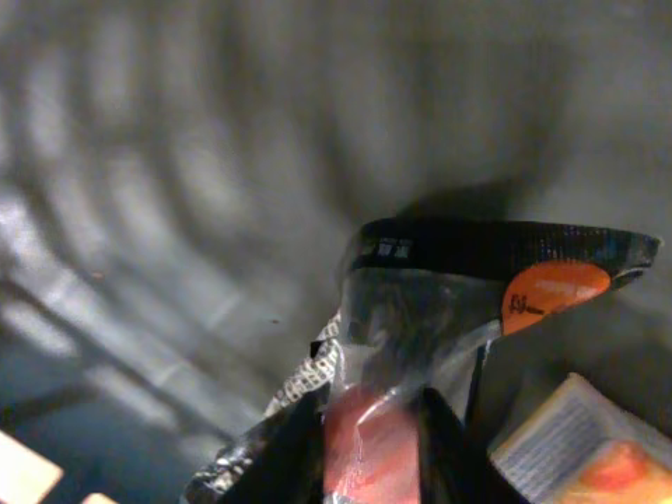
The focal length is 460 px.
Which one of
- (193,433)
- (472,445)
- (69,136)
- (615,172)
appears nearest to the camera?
(472,445)

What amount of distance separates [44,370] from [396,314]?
0.111 m

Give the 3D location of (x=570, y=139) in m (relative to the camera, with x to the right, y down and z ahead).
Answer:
(0.050, -0.024, 0.092)

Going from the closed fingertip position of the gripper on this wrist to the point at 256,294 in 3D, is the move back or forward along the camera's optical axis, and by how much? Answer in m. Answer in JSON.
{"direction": "forward", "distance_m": 0.027}

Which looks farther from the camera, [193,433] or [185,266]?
[193,433]

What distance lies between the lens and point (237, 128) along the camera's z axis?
0.105 m

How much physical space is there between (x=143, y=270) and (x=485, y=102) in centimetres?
9.5

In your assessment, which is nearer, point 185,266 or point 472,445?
point 472,445

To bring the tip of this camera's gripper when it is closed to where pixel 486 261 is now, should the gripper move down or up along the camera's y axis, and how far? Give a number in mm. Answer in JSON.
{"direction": "up", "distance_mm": 32}

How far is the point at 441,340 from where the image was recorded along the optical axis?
89 mm

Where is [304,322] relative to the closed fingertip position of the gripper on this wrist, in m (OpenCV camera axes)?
(-0.016, -0.015, 0.028)

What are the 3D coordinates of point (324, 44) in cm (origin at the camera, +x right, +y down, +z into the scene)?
(-0.2, -4.3, 9.4)

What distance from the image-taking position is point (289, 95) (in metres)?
0.100

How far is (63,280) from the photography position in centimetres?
13.1

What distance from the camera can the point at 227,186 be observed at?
0.364 feet

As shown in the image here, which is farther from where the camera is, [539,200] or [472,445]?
[539,200]

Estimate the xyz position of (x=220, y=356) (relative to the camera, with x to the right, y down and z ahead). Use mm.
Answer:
(-32, 30, 132)

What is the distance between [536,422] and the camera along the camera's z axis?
0.358 ft

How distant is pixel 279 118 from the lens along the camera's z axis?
0.335ft

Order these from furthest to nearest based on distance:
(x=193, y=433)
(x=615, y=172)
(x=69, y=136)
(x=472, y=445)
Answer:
1. (x=193, y=433)
2. (x=69, y=136)
3. (x=615, y=172)
4. (x=472, y=445)

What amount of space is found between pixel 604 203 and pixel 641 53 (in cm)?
3.1

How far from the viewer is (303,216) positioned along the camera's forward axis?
0.111 metres

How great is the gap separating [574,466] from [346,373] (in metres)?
0.059

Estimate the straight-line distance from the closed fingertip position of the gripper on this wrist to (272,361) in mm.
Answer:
43

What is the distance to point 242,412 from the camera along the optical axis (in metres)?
0.140

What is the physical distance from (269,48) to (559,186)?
0.069m

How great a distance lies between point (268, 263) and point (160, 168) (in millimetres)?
34
